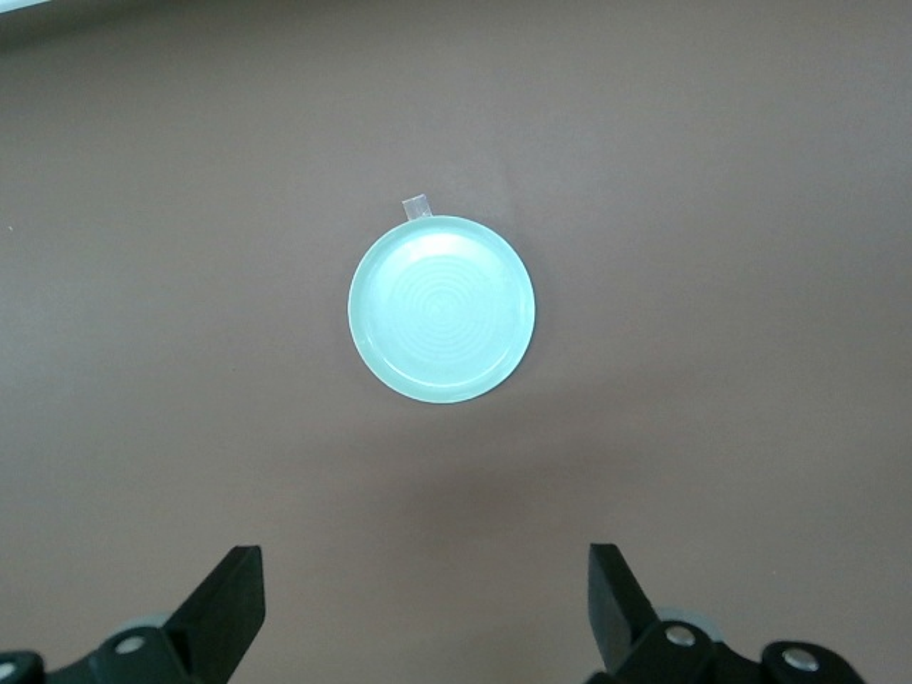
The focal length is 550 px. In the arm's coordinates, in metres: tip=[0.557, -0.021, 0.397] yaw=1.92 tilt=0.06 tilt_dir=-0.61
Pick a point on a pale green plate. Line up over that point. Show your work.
Pale green plate: at (443, 308)
Going straight down, the gripper lands at: (470, 360)
Gap right in the image ~ -0.026 m
Gap up in the image ~ 0.053 m
Image right, in the arm's axes = (cos(yaw), sin(yaw)) = (cos(1.92), sin(1.92)) = (-0.342, 0.940)
Image up, in the arm's axes = (-sin(yaw), cos(yaw)) = (-0.940, -0.342)
Move = gap right * image right + gap up * image up = -0.026 * (-0.342, 0.940) + 0.053 * (-0.940, -0.342) = (-0.041, -0.043) m
New position = tip + move = (0.557, -0.021) + (-0.041, -0.043) = (0.516, -0.064) m
Length of the move = sqrt((-0.041)**2 + (-0.043)**2) = 0.059 m
Lined up before moving (within 0.02 m)? 0.059 >= 0.02, so no
